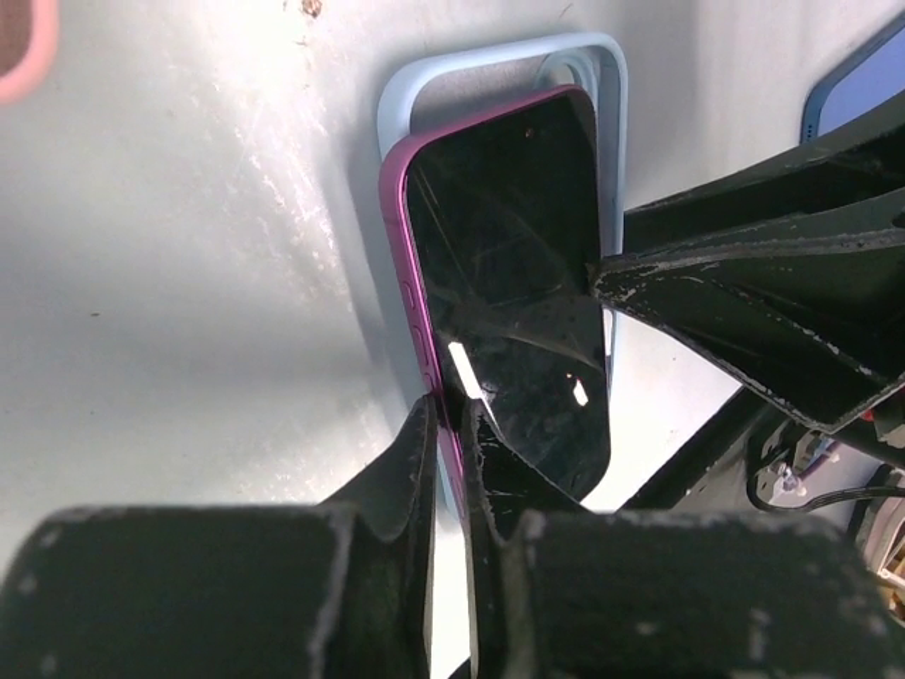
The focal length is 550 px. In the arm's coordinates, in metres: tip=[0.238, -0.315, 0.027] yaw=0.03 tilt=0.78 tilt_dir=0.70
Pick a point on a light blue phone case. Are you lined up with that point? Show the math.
Light blue phone case: pixel (601, 85)
Going straight down, the gripper lands at: (411, 382)
Error right in the image ≈ 0.069 m
Error up in the image ≈ 0.080 m
Image right, in the arm's axes = (cos(yaw), sin(yaw)) = (cos(0.03), sin(0.03)) = (1.000, 0.030)
Image up, in the arm's axes = (-sin(yaw), cos(yaw)) = (-0.030, 1.000)
Move = error right × image right + error up × image up = 0.069 × (1.000, 0.030) + 0.080 × (-0.030, 1.000) = (0.067, 0.082) m
Goal = tip + move = (0.238, -0.315) + (0.067, 0.082) = (0.305, -0.233) m
Distance to move = √(0.067² + 0.082²) = 0.106 m
Lined up (within 0.02 m)? 0.106 ≥ 0.02, so no
